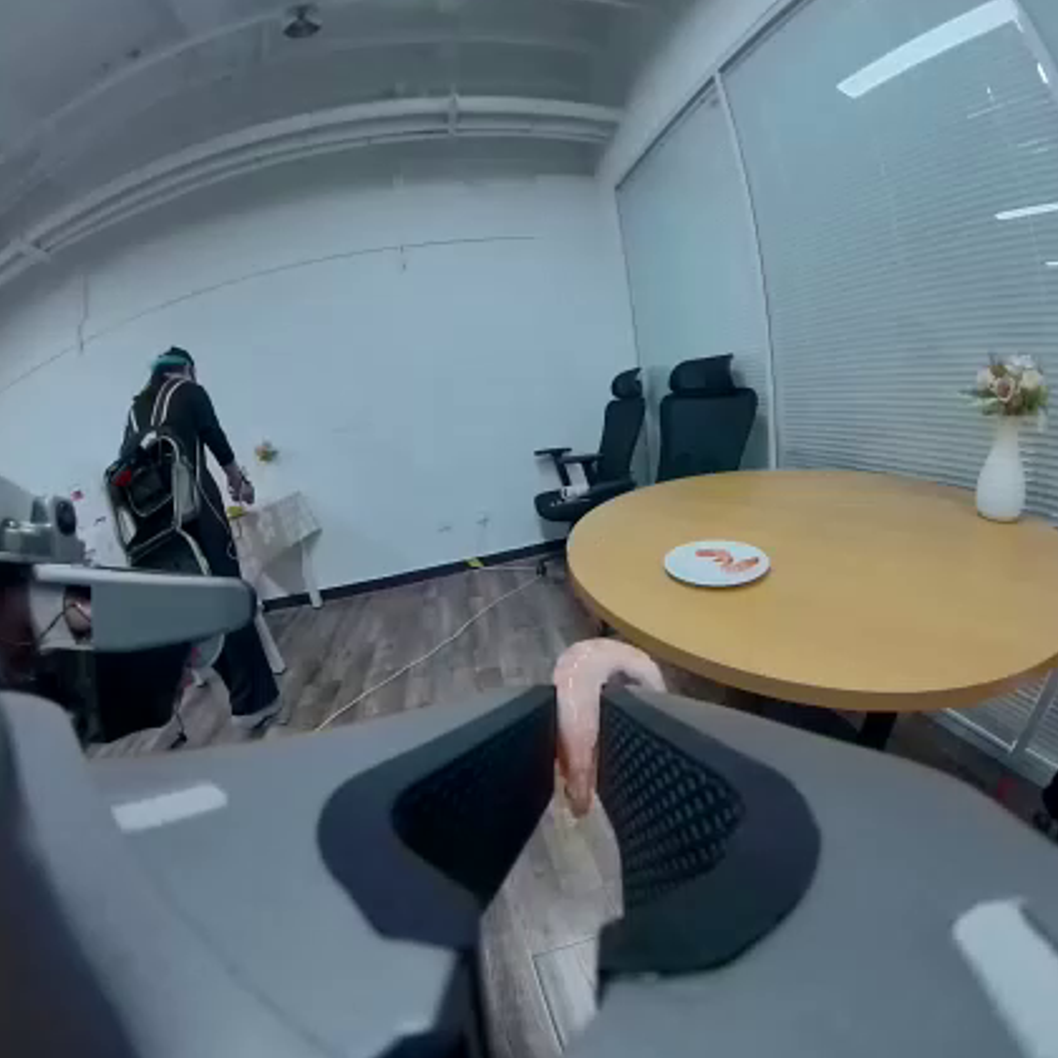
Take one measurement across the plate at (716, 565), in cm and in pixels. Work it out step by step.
Actual span ≈ 15.2 cm
Edge pixels: (663, 564), (769, 564)
Span in pixels = 769 − 663 = 106 px
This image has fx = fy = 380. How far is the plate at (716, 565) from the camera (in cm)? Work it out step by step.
Distance = focal length × actual span ÷ span in pixels = 380 × 15.2 ÷ 106 = 54.5 cm
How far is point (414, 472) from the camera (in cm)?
216.5
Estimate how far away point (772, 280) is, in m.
1.151
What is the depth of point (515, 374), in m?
2.213
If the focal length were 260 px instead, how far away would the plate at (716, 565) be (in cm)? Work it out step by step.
Distance = focal length × actual span ÷ span in pixels = 260 × 15.2 ÷ 106 = 37.3 cm
